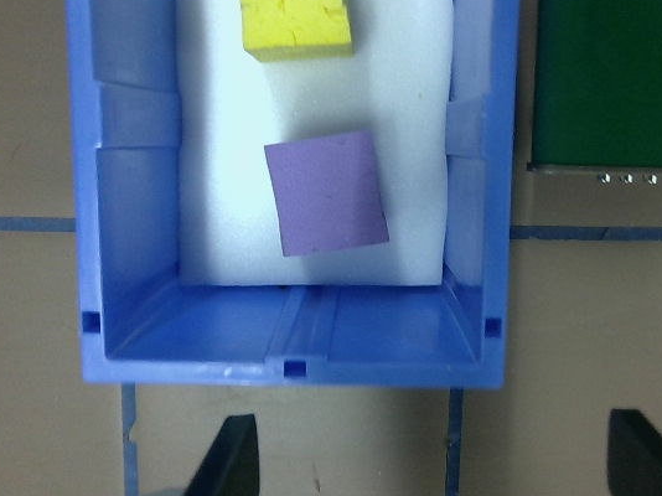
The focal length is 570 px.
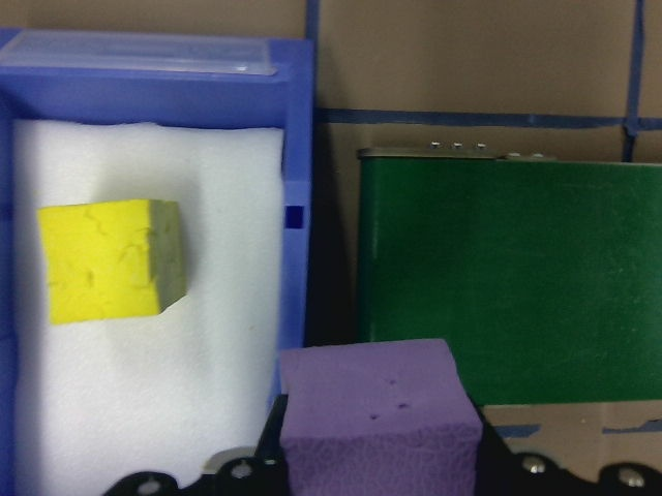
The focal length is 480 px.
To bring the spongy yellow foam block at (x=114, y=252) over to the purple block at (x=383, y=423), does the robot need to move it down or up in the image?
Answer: down
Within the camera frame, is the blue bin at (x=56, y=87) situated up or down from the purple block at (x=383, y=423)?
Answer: up
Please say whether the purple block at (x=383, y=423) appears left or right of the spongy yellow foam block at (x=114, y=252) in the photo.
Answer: right
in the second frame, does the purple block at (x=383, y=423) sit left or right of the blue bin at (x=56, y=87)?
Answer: right
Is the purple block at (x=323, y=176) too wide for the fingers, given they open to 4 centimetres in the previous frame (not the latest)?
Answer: yep
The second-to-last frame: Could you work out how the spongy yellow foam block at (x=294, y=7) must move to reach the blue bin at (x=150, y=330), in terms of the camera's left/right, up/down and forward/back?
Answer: 7.9 centimetres left / 16.8 centimetres down / 1.3 centimetres forward
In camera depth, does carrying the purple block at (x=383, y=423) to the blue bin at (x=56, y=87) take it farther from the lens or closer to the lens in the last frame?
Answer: farther
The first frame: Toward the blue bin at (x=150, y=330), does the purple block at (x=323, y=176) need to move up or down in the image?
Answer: down
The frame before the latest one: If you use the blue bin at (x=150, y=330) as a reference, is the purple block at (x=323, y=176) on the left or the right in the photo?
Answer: right
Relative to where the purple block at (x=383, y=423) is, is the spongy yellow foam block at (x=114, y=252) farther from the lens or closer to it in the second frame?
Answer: farther
